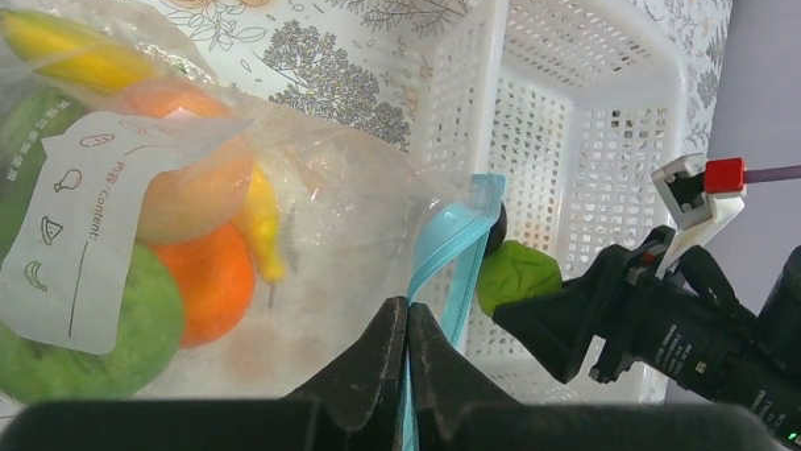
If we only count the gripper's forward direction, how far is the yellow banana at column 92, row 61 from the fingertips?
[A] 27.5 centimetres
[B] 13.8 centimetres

B

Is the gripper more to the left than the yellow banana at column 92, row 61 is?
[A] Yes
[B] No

B

